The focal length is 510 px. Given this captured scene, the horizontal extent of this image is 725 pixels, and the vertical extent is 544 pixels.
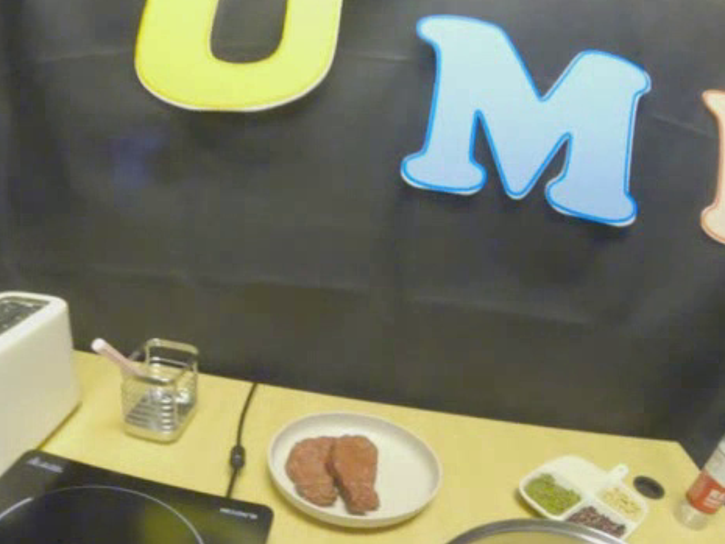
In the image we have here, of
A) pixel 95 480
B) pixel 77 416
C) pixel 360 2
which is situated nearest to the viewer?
pixel 95 480

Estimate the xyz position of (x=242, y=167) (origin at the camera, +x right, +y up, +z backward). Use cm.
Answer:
(-16.8, 17.7, -69.8)

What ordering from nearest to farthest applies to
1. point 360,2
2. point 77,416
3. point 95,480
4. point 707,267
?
point 95,480 → point 77,416 → point 360,2 → point 707,267

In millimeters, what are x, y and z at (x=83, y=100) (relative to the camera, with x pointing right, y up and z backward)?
(-419, 333, -661)

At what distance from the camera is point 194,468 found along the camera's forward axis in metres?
0.515

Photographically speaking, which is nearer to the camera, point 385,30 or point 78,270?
point 385,30

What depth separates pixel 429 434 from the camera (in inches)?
27.04

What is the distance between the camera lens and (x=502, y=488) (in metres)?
0.576

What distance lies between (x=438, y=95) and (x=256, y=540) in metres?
0.662

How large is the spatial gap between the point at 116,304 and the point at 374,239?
0.437m

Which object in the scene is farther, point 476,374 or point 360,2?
point 476,374

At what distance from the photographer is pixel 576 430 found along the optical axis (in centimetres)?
76.3

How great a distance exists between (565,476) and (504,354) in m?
0.239

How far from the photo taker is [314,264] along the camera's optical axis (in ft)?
2.407

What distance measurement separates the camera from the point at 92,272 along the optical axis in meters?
0.736

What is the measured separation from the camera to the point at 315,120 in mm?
682

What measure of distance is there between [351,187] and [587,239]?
36.6 centimetres

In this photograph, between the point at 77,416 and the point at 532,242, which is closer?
the point at 77,416

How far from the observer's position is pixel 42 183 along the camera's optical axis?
69.5 centimetres

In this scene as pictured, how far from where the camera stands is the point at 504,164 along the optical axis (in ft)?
2.270

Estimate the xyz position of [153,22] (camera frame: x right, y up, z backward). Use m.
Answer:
(-0.290, 0.451, -0.625)

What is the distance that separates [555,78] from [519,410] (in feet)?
1.981

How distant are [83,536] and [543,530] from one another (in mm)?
435
